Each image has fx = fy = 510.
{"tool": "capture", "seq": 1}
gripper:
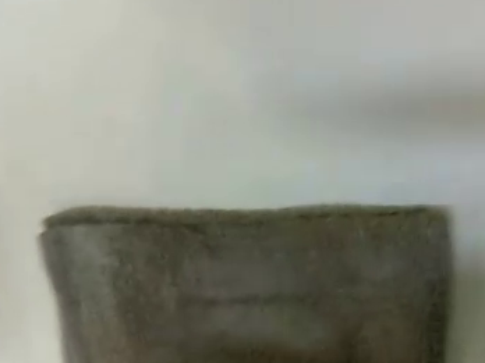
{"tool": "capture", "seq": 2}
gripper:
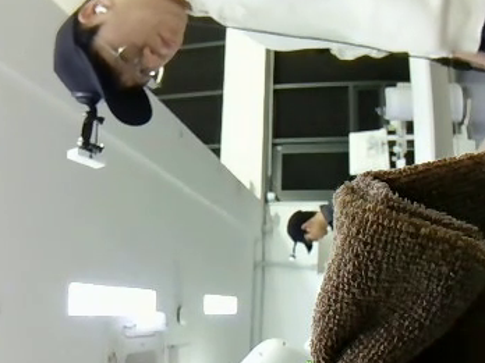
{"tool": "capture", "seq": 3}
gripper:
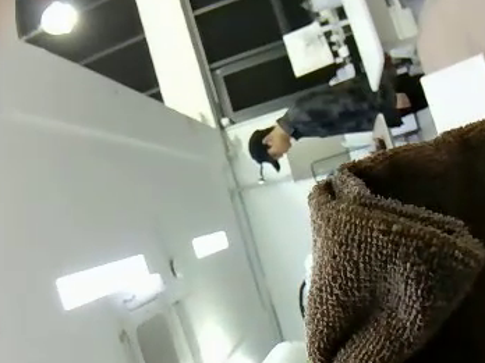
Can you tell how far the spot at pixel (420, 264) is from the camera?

The depth is 11.3 centimeters.

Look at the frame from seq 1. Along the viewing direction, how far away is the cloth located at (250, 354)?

17.1 centimeters, roughly.

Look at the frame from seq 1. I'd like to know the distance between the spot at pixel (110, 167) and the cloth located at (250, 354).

Best guess: 9.1 centimeters.

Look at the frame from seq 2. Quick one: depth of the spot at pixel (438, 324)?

Estimated at 11.6 centimeters.

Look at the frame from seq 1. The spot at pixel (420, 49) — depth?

I'd estimate 15.6 centimeters.

